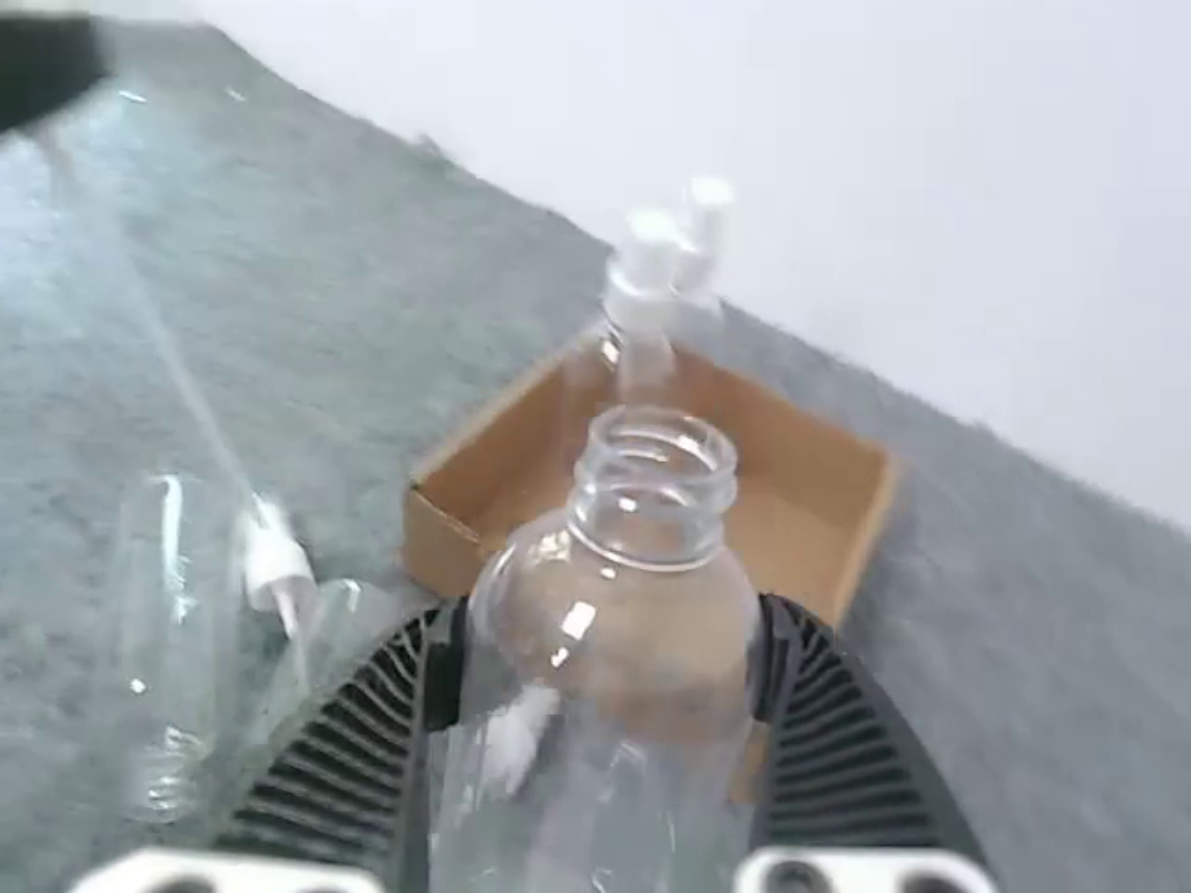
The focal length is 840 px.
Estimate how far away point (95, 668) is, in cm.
27.9
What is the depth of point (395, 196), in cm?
52.1
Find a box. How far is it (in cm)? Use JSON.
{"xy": [816, 484], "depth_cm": 39.1}
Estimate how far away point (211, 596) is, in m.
0.304
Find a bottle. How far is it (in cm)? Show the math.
Location: (602, 730)
Edges: (467, 638), (747, 678)
Span in the image = √((747 − 467)² + (678 − 638)²) = 283 px
Actual span ≈ 4.0 cm
Distance = focal length × actual span / span in the image = 840 × 4.0 / 283 = 11.9 cm
